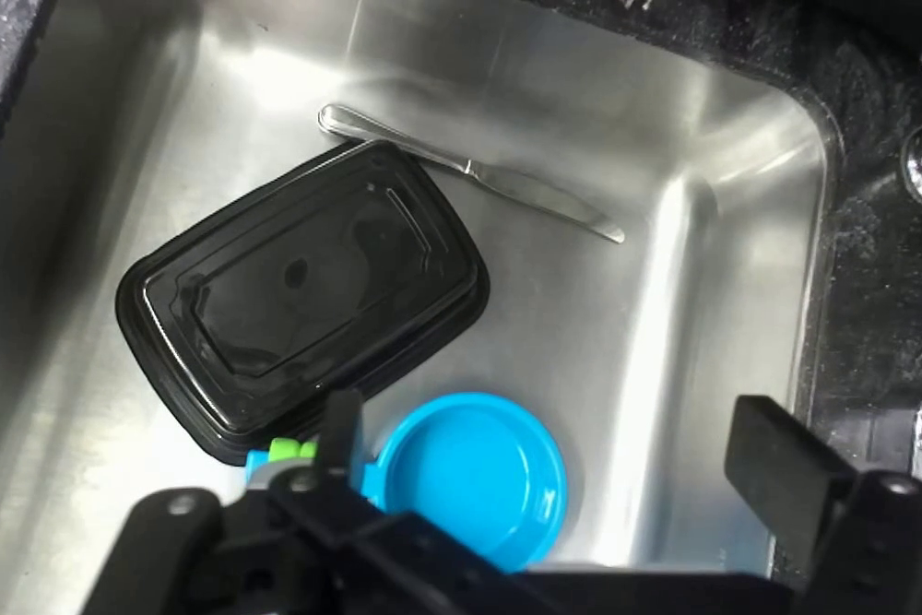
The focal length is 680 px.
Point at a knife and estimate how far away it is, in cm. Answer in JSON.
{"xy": [471, 170], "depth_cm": 45.7}
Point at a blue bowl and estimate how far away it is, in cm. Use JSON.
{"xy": [471, 476], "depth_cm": 43.9}
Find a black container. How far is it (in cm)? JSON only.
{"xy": [305, 296], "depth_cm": 38.3}
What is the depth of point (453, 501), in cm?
43.6
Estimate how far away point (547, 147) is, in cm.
46.7
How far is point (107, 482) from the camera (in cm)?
40.0
